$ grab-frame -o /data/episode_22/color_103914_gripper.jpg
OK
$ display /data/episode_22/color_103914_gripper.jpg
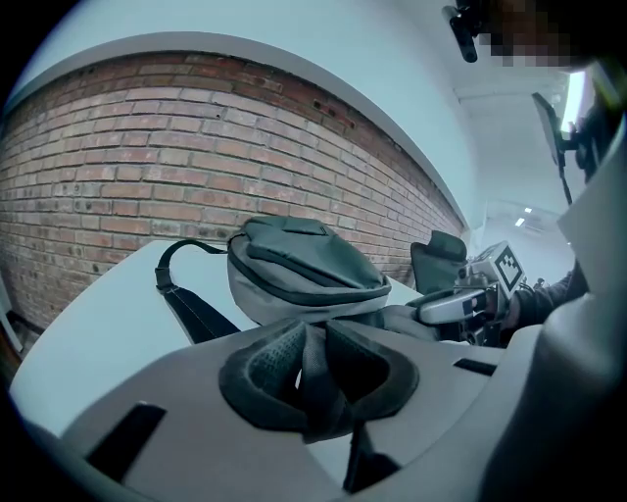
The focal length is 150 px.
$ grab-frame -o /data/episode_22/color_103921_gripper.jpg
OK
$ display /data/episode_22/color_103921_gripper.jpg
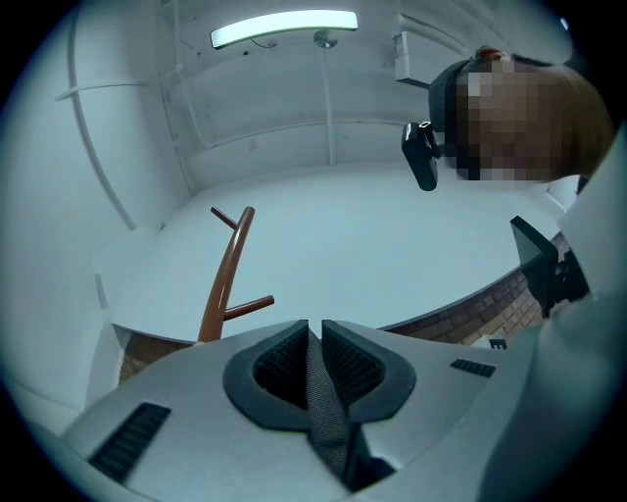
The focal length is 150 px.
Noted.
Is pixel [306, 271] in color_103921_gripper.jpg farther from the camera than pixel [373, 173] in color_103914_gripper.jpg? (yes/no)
no
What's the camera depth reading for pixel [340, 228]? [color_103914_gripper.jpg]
roughly 28.1 inches
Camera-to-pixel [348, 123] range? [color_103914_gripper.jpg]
roughly 22.2 inches
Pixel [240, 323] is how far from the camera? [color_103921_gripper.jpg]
roughly 17.6 inches
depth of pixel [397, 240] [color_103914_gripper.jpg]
roughly 39.4 inches
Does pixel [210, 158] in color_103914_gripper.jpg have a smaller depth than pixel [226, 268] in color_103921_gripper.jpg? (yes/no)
no
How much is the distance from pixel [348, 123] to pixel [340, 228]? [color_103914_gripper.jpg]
roughly 19.9 inches
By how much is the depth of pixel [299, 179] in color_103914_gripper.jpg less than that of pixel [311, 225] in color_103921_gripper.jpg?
9.6 inches
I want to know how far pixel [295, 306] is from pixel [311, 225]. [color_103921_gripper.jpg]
roughly 17.9 inches
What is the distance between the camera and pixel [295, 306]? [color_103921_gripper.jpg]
roughly 18.9 inches
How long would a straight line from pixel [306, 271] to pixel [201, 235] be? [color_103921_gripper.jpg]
roughly 31.5 inches
